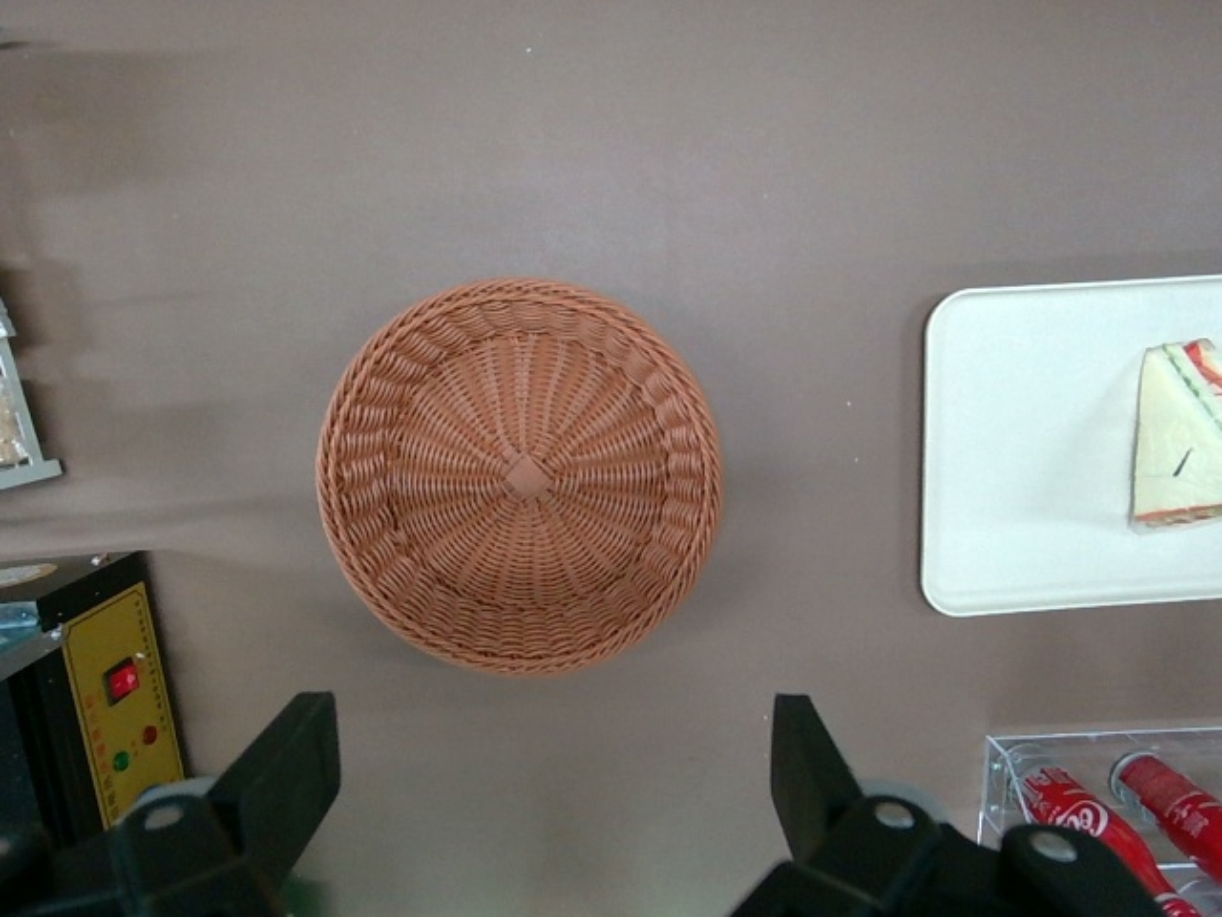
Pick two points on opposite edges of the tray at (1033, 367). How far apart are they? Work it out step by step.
Real span ≈ 26.4 cm
Edge pixels: (1072, 285), (1072, 606)
Span in pixels = 606 - 285 = 321 px
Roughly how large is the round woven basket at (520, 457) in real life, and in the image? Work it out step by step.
Real span ≈ 29.0 cm
Edge pixels: (317, 476), (720, 476)
Span in pixels = 720 - 317 = 403 px
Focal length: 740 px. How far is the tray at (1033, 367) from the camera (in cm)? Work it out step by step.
Distance = focal length × real span / span in pixels = 740 × 26.4 / 321 = 60.9 cm
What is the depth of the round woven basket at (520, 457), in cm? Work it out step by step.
Distance = focal length × real span / span in pixels = 740 × 29.0 / 403 = 53.3 cm
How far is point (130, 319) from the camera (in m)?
0.56
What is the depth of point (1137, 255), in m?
0.57
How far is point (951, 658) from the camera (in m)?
0.63
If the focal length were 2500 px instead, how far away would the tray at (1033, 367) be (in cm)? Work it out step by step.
Distance = focal length × real span / span in pixels = 2500 × 26.4 / 321 = 205.6 cm
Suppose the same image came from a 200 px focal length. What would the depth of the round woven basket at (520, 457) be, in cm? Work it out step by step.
Distance = focal length × real span / span in pixels = 200 × 29.0 / 403 = 14.4 cm
